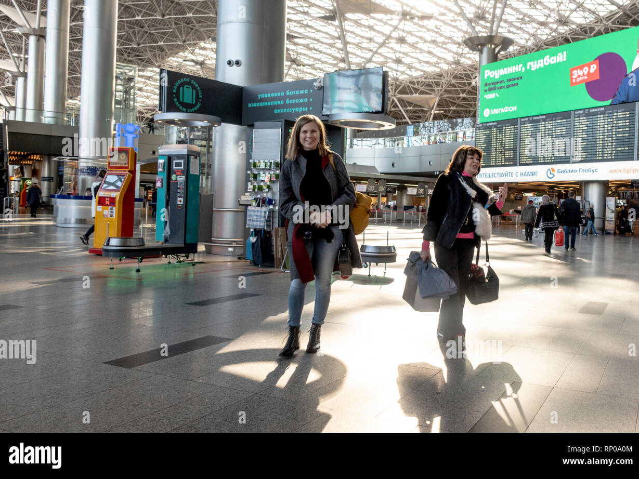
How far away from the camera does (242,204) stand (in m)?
10.2

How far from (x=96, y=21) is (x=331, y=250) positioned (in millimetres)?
23089

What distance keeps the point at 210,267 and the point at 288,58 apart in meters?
48.3

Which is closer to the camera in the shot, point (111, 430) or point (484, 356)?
point (111, 430)

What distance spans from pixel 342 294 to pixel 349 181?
316 cm

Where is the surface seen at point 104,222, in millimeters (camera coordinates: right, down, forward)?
(-4346, -342, 11252)

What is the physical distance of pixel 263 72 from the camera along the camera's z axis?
1164 centimetres

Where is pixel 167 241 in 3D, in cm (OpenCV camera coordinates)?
(-296, 4, 1084)

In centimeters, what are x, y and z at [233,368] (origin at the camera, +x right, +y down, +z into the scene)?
(-58, 86, 371)

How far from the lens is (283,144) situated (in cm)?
971

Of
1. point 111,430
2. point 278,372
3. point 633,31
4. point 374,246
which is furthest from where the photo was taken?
point 633,31

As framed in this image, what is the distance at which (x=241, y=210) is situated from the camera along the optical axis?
1187cm

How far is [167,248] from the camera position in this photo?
373 inches

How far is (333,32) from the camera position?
45.9m

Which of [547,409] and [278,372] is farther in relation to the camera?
[278,372]

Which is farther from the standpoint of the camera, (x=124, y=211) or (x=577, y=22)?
(x=577, y=22)

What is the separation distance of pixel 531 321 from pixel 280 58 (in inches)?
333

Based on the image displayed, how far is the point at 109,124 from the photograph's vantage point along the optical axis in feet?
77.6

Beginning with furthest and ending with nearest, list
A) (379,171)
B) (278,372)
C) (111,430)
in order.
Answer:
1. (379,171)
2. (278,372)
3. (111,430)

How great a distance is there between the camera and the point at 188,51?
5559 cm

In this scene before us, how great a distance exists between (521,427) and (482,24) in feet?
136

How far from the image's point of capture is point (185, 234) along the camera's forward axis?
10.6 meters

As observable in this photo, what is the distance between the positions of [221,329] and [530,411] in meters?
2.75
